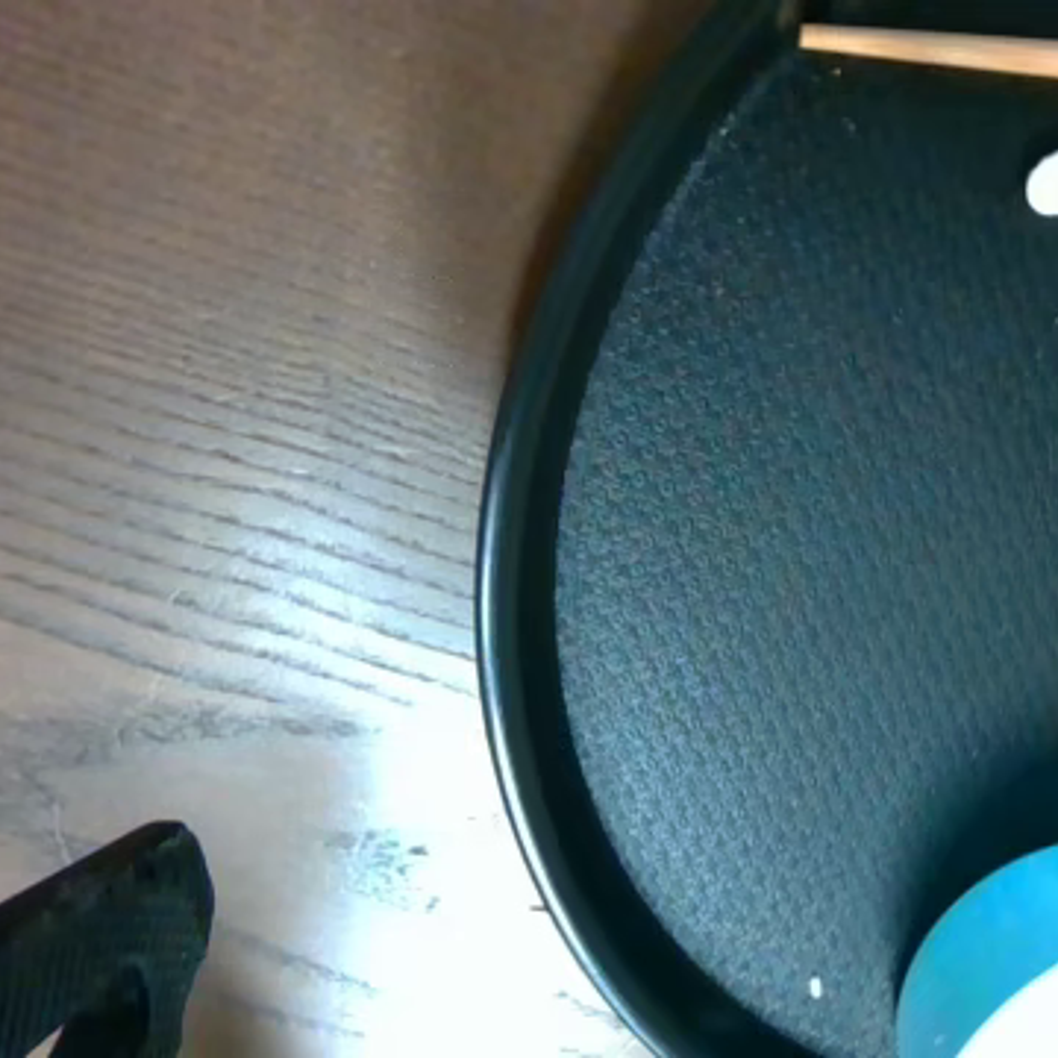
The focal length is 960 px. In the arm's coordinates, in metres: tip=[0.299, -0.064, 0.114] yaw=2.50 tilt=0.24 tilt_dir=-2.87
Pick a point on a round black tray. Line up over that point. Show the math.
Round black tray: pixel (877, 648)
Where the gripper would land: (575, 539)
Gap right in the picture ≈ 0.072 m
Gap up in the picture ≈ -0.029 m
Picture right, in the arm's axes = (cos(yaw), sin(yaw)) = (cos(2.50), sin(2.50)) = (-0.801, 0.598)
Picture up, in the arm's axes = (-sin(yaw), cos(yaw)) = (-0.598, -0.801)
Move = gap right × picture right + gap up × picture up = 0.072 × (-0.801, 0.598) + (-0.029) × (-0.598, -0.801) = (-0.040, 0.066) m
Goal = tip + move = (0.299, -0.064) + (-0.040, 0.066) = (0.259, 0.002) m
Length of the move = √((-0.040)² + 0.066²) = 0.077 m
Lined up already (within 0.02 m)? 0.077 ≥ 0.02, so no
